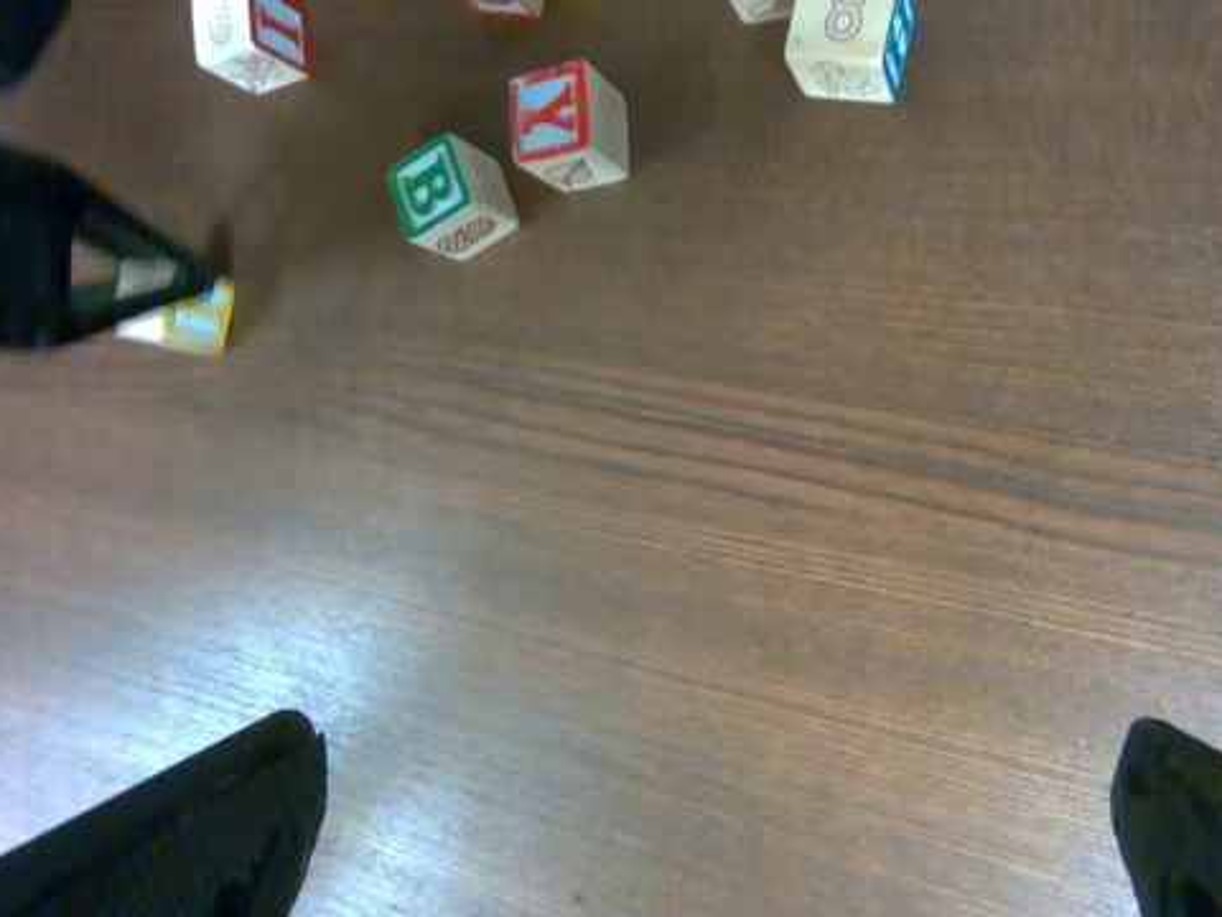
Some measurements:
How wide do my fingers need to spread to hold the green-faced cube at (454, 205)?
41 mm.
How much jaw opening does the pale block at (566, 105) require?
41 mm.
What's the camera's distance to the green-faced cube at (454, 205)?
295 mm.
